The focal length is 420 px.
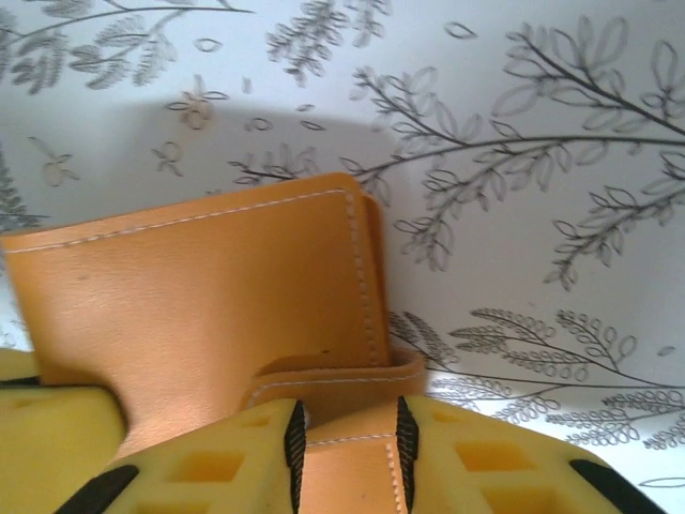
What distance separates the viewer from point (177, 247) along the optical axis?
0.090m

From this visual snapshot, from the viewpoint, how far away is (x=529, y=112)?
8.3cm

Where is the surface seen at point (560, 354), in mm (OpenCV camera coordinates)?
(49, 22, 94)

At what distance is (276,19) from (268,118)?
2.2 cm

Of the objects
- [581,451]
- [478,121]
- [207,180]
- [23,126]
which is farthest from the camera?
[23,126]

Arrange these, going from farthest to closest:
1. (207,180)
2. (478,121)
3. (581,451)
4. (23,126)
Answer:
1. (23,126)
2. (207,180)
3. (478,121)
4. (581,451)

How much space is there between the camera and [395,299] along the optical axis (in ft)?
0.345

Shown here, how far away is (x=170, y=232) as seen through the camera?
0.090 meters

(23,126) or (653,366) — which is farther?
(23,126)

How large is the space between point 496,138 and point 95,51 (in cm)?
11.1

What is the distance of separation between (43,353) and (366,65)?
99 mm

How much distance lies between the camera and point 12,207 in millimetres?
150

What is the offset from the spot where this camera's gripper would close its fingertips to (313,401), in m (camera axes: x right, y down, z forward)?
(-0.009, -0.002, 0.004)

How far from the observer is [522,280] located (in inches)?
3.64

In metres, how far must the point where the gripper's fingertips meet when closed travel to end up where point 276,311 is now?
0.029

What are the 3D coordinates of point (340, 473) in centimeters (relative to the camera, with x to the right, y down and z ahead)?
(-0.1, 5.5, 10.6)

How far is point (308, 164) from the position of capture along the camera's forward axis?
0.338 ft

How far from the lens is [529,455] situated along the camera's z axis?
0.064 meters

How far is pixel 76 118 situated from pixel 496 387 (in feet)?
0.467

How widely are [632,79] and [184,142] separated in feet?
0.341

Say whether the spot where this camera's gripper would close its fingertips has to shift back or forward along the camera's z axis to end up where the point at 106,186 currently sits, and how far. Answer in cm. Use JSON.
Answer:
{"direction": "forward", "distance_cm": 3.7}

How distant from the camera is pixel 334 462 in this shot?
105mm

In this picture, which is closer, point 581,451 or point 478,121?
point 581,451

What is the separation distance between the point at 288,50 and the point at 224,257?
5.0 centimetres

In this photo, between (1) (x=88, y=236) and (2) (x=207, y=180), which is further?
(2) (x=207, y=180)

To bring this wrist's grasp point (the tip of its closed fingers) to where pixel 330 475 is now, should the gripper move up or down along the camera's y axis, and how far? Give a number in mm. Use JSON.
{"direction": "down", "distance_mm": 20}

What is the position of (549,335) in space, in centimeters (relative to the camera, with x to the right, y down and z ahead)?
(4.6, 1.8, 9.4)
